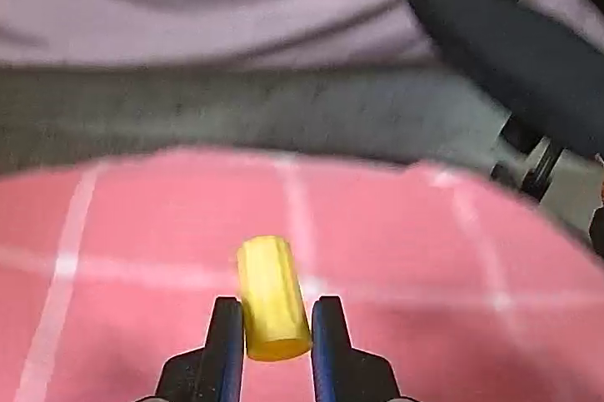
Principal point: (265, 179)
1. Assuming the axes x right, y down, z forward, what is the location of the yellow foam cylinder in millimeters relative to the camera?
(0, 29, 115)
